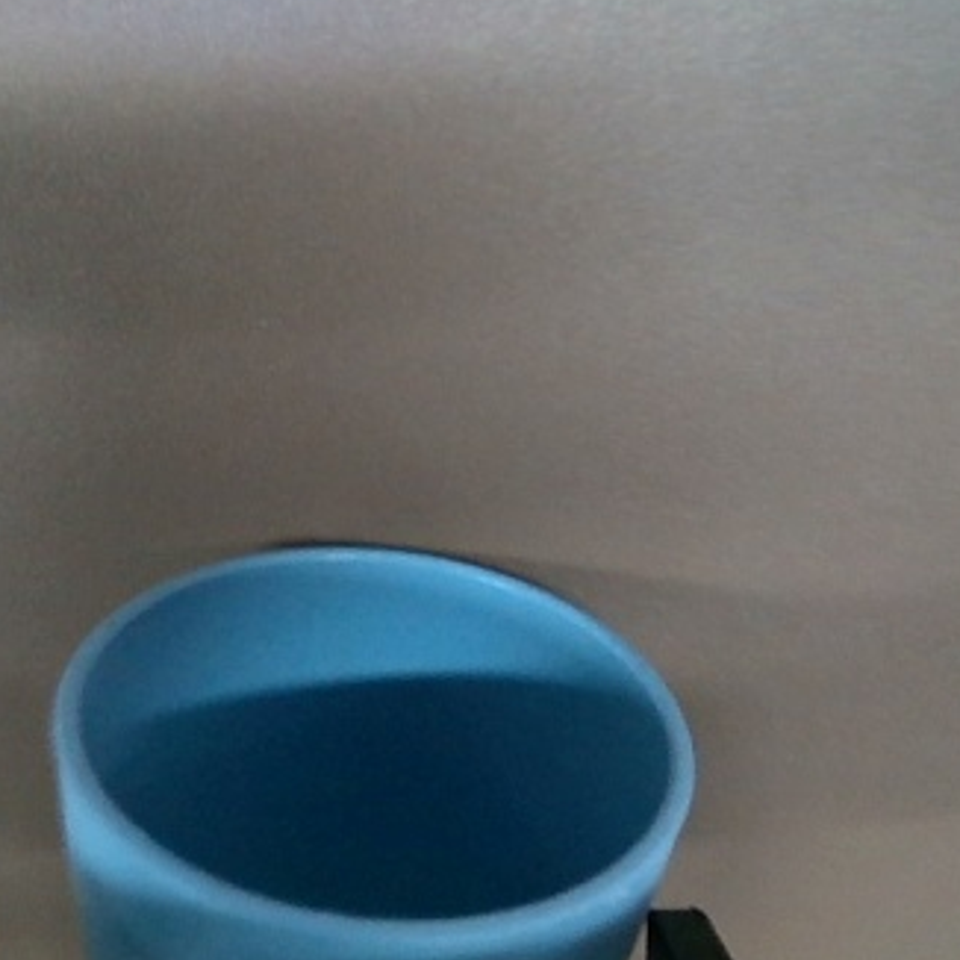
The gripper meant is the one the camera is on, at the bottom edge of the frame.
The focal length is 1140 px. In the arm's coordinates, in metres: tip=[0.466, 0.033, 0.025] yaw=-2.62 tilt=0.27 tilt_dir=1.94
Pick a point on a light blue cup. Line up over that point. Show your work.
Light blue cup: pixel (375, 790)
Going straight down, the gripper lands at: (318, 937)
Offset right in the image ≈ 0.007 m
Offset up in the image ≈ 0.006 m
Image right, in the arm's axes = (cos(yaw), sin(yaw)) = (cos(-2.62), sin(-2.62)) = (-0.867, -0.498)
Image up, in the arm's axes = (-sin(yaw), cos(yaw)) = (0.498, -0.867)
Move = offset right * image right + offset up * image up = 0.007 * (-0.867, -0.498) + 0.006 * (0.498, -0.867) = (-0.003, -0.009) m
New position = tip + move = (0.466, 0.033) + (-0.003, -0.009) = (0.463, 0.024) m
Distance to move = sqrt((-0.003)^2 + (-0.009)^2) = 0.009 m
Lined up before moving (within 0.02 m)? 0.009 < 0.02, so yes
